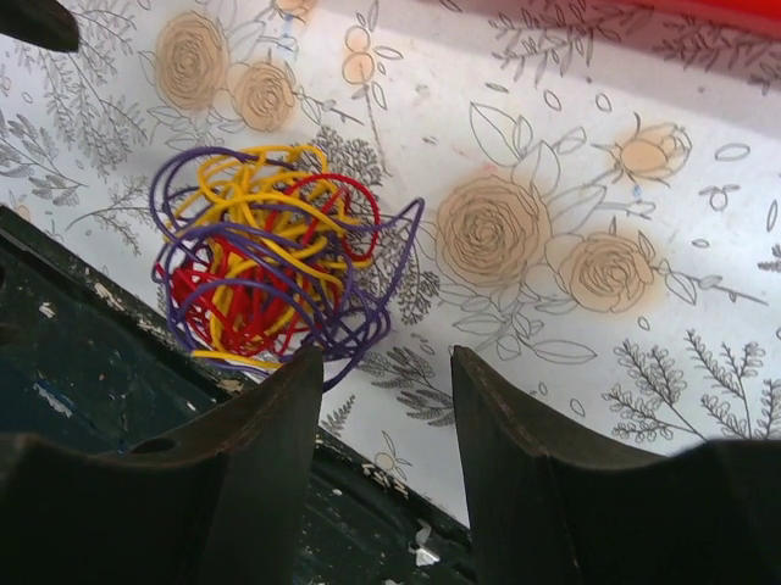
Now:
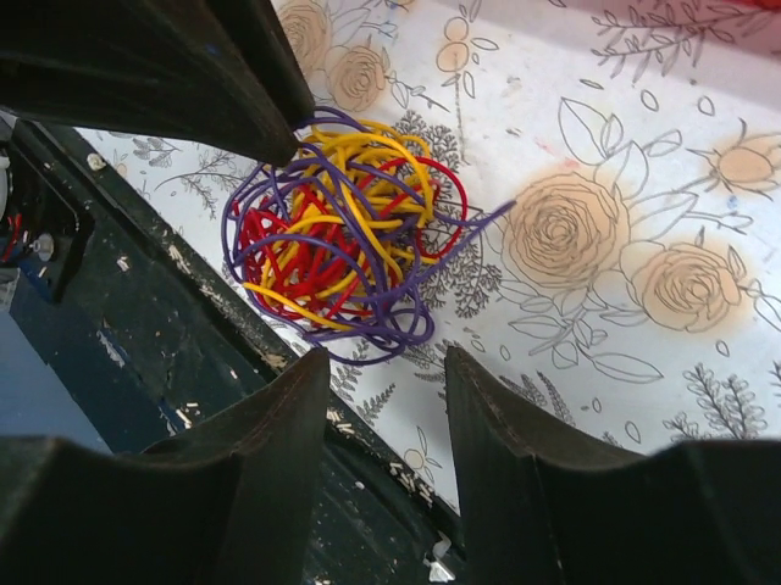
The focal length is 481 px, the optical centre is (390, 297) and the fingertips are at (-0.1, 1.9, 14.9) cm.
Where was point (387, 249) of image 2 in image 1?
[319, 268]
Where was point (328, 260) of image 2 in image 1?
[266, 300]
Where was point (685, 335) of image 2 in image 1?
[610, 316]
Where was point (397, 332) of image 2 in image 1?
[351, 338]
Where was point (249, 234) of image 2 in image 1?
[182, 292]
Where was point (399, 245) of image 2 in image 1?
[329, 257]
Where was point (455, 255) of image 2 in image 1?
[392, 265]
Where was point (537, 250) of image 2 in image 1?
[469, 253]
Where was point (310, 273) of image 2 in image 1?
[253, 315]
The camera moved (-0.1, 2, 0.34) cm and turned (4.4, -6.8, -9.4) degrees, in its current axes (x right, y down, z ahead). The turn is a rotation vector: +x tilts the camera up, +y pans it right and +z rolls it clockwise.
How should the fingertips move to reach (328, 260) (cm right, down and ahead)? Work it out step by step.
Same point in image 1: (266, 300)
Lens distortion: small
Corrected for the turn = (266, 300) rotated by (-4.4, 6.8, 9.4) degrees = (323, 321)
Parallax in y = 321 − 260 = 61 px
Pixels from centre = 321 − 297 = 24 px
Depth = (focal length × move down − pixels from centre × move ahead) / parallax = (481 × 2 − 24 × 0.34) / 61 = (962 − 8.16) / 61 = 953.84 / 61 = 15.6 cm
Right of the camera = (x − centre x) × depth / focal length = (328 − 390) × 15.6 / 481 = -2.0 cm
Down from the camera = (y − centre y) × depth / focal length = (260 − 297) × 15.6 / 481 = -1.2 cm
From the fingertips = (right, down, depth) − fingertips = (-2.0, -1.2, 15.6) − (-0.1, 1.9, 14.9) = (-1.9, -3.1, 0.7) cm
Is that point where the fingertips would close? no
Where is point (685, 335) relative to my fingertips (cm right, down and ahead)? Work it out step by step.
Same point in image 1: (610, 316)
Lens distortion: small
Corrected for the turn = (610, 316) rotated by (-4.4, 6.8, 9.4) degrees = (676, 399)
Parallax in y = 399 − 335 = 64 px
Pixels from centre = 399 − 297 = 102 px
Depth = (focal length × move down − pixels from centre × move ahead) / parallax = (481 × 2 − 102 × 0.34) / 64 = (962 − 34.68) / 64 = 927.32 / 64 = 14.5 cm
Right of the camera = (x − centre x) × depth / focal length = (685 − 390) × 14.5 / 481 = 8.9 cm
Down from the camera = (y − centre y) × depth / focal length = (335 − 297) × 14.5 / 481 = 1.1 cm
From the fingertips = (right, down, depth) − fingertips = (8.9, 1.1, 14.5) − (-0.1, 1.9, 14.9) = (9.0, -0.8, -0.4) cm
Is that point where the fingertips would close? no
